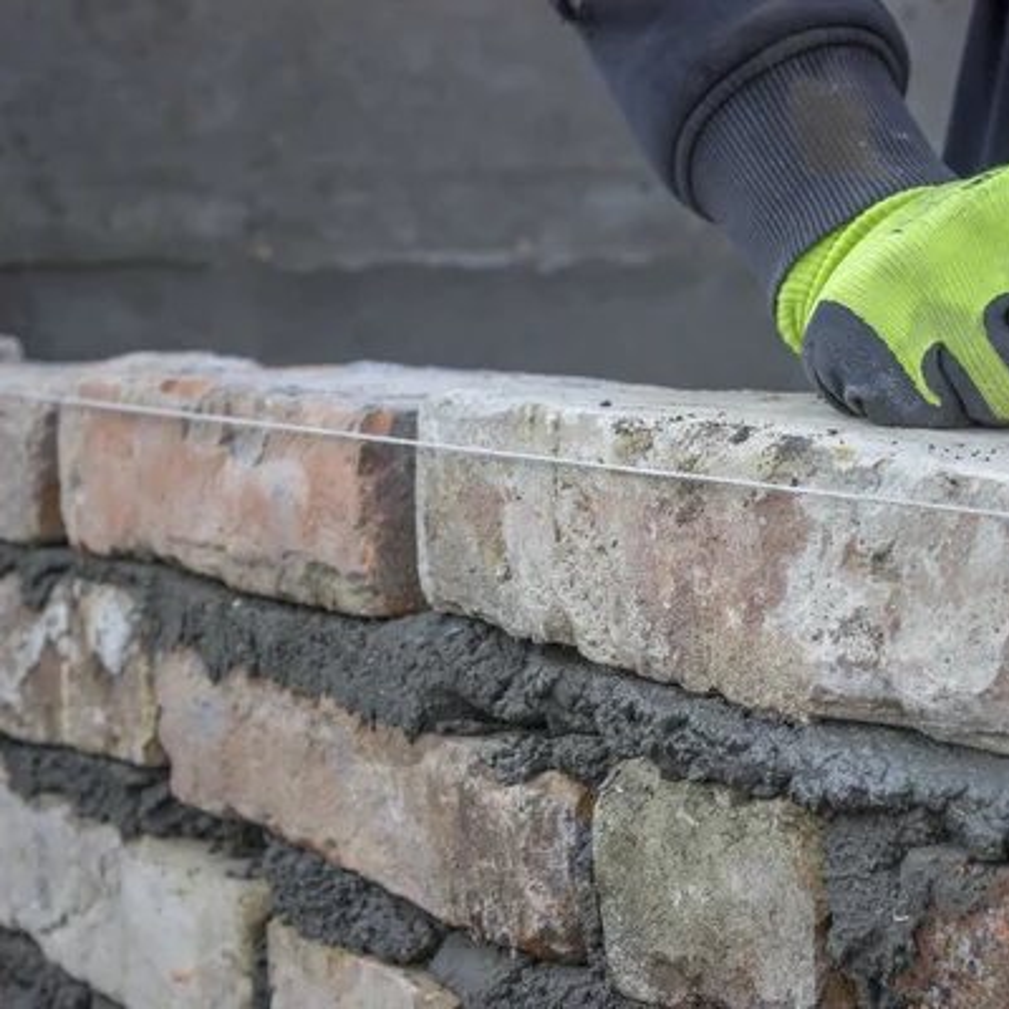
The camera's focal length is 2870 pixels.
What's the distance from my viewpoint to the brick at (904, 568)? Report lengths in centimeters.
76.3
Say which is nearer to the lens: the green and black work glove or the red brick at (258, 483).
green and black work glove
